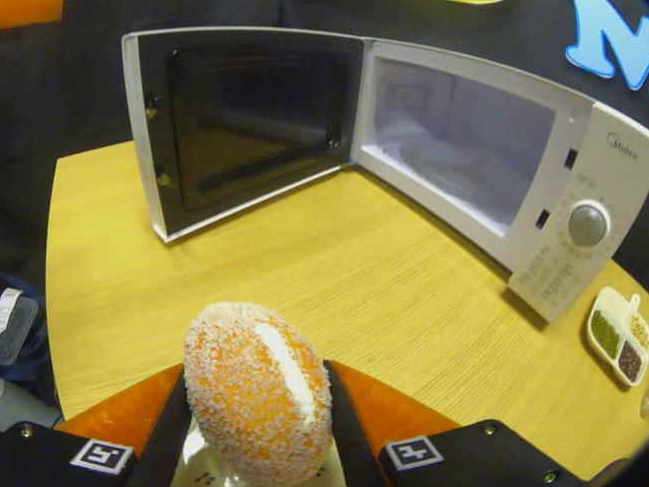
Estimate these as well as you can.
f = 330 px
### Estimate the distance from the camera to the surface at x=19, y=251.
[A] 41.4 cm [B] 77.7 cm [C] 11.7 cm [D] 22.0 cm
[B]

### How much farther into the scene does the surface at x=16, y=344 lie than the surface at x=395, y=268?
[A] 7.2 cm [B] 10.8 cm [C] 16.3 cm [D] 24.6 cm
[A]

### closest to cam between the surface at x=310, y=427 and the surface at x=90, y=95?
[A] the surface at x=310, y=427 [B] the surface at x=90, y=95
[A]

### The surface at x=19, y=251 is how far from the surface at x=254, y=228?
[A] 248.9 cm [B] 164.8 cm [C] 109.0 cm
[C]

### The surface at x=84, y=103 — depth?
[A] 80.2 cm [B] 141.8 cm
[A]

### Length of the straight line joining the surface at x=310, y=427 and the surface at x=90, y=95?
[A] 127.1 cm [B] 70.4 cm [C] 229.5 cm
[A]

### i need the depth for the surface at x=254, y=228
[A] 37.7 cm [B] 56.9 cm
[A]

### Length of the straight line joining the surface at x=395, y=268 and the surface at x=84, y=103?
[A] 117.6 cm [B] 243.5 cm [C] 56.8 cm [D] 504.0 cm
[A]

